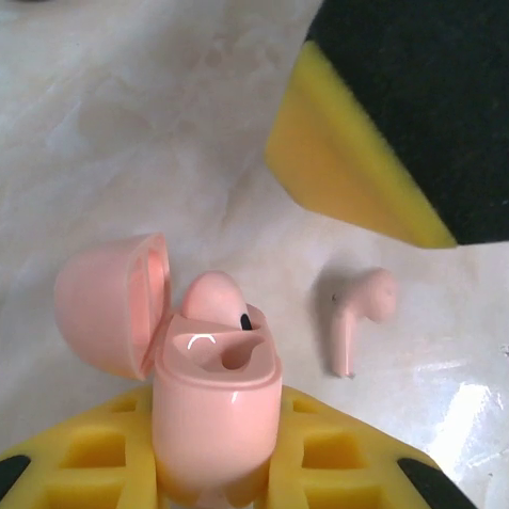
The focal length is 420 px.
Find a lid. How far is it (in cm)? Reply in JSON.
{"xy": [105, 304], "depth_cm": 6.1}
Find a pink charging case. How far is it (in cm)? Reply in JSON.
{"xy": [217, 410], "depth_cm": 5.7}
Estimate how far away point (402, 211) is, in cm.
6.1
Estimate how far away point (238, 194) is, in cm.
14.0
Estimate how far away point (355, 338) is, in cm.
12.5
